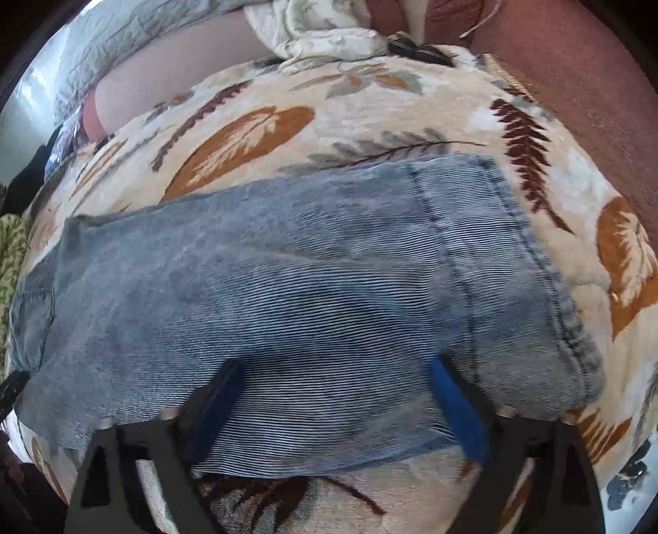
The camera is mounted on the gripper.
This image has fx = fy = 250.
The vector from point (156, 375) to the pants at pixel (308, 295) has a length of 0.101 m.
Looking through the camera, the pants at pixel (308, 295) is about 0.105 m away.
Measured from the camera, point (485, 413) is 0.062 m away.
